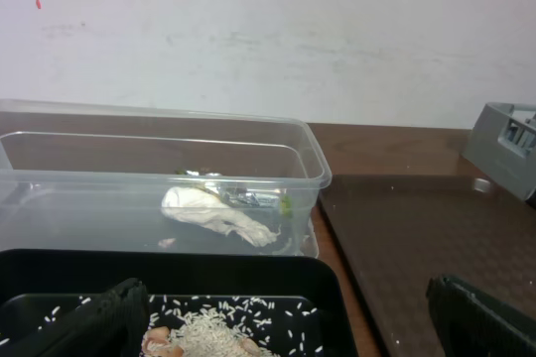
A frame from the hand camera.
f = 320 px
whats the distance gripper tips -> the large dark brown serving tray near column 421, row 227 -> The gap is 13.6 in.
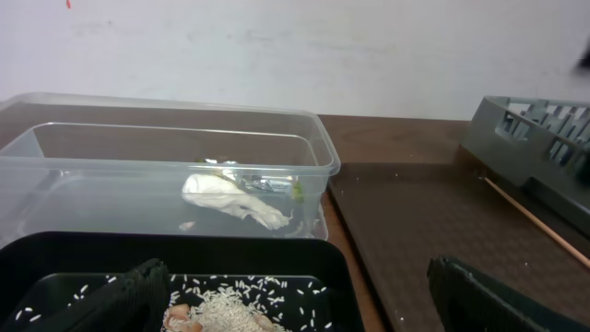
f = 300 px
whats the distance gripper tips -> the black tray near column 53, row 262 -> The gap is 10.1 in.
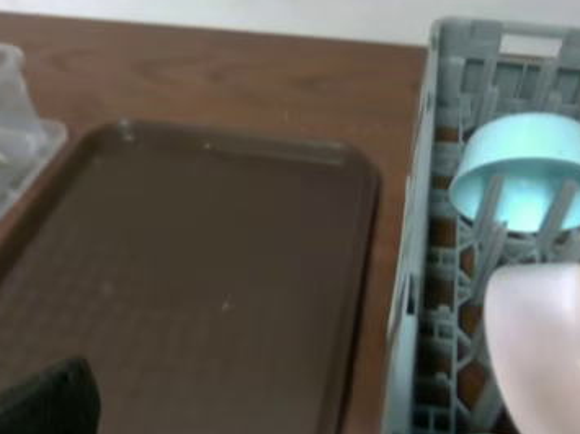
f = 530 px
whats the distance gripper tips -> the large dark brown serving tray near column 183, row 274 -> The gap is 14.1 in.
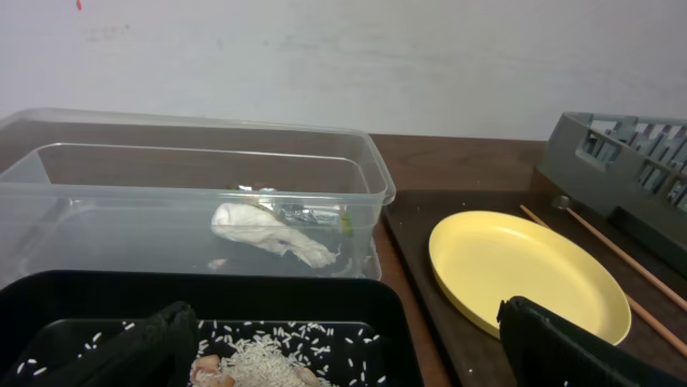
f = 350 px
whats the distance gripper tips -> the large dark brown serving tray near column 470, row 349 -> The gap is 9.0 in.
